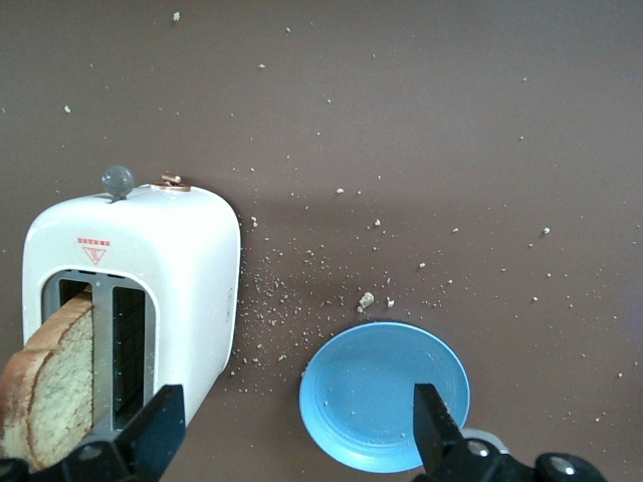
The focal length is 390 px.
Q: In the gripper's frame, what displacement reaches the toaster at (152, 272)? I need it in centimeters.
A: 11.5 left, 3.2 up, 12.0 forward
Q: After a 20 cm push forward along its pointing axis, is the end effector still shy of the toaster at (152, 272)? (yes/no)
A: No
